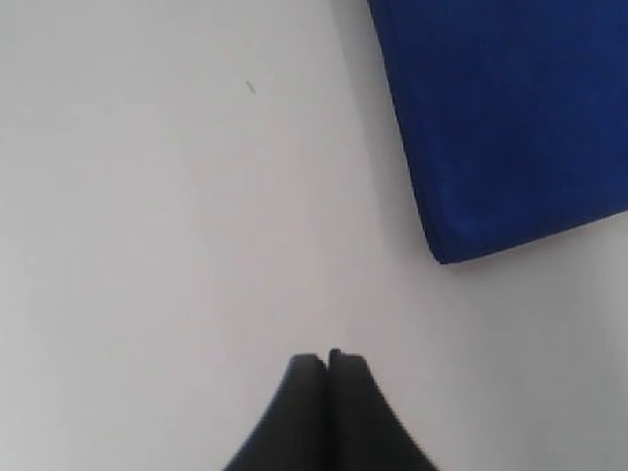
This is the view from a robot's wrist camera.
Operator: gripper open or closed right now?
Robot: Looks closed
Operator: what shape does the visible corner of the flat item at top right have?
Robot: It's a roughly square corner with a slightly rounded tip.
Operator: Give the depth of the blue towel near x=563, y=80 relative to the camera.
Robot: 29.4 centimeters.
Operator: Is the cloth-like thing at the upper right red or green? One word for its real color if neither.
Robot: Blue
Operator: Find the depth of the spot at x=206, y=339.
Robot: 27.4 centimeters.
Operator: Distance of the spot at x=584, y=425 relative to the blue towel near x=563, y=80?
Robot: 15.6 centimeters.
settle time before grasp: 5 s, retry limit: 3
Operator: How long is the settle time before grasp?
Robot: 5 s
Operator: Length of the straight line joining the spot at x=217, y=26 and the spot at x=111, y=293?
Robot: 11.9 centimeters.
